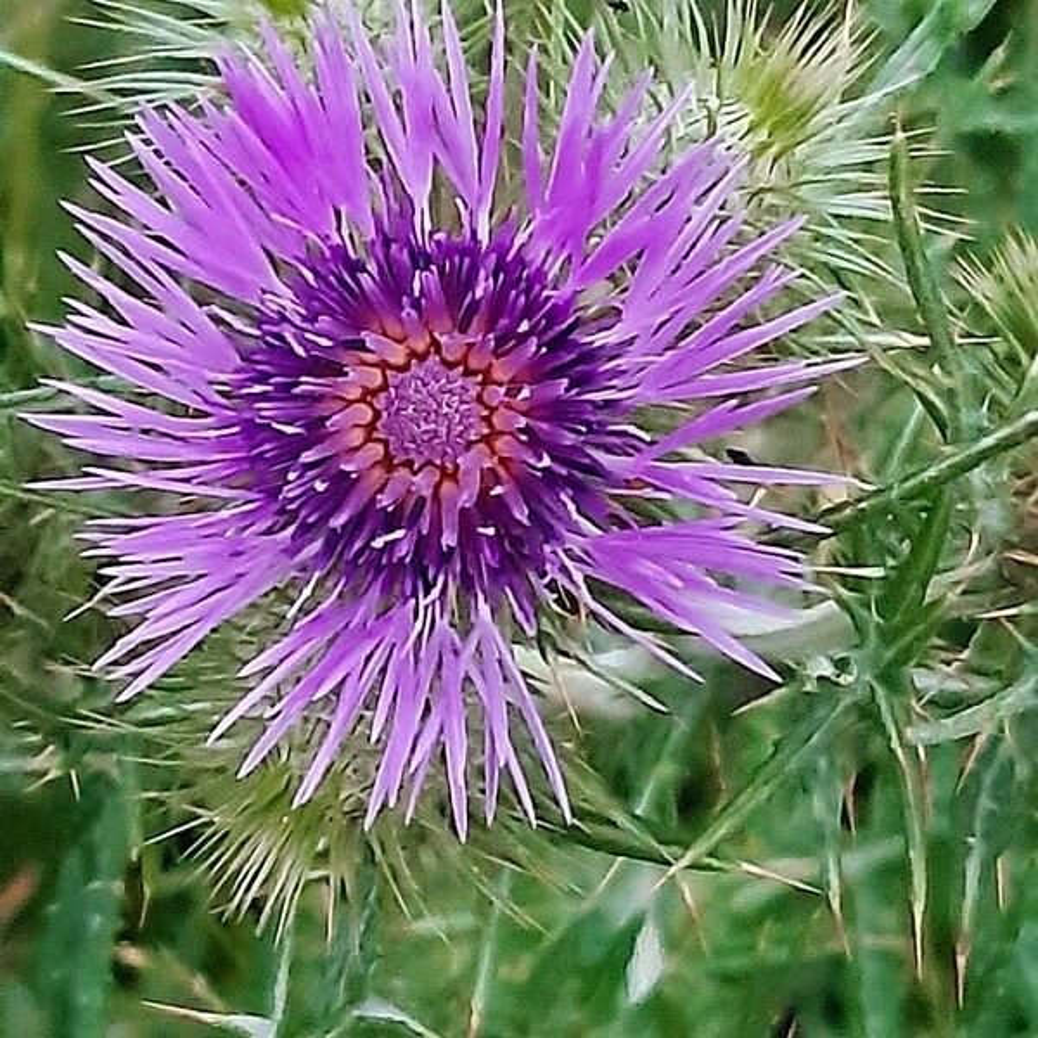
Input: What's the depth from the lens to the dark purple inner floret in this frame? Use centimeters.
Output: About 16.8 centimeters.
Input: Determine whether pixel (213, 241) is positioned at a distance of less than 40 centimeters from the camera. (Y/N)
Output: Y.
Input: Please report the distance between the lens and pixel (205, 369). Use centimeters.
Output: About 17.3 centimeters.
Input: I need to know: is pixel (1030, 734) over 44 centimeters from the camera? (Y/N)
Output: N.
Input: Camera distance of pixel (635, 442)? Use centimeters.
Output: About 16.8 centimeters.
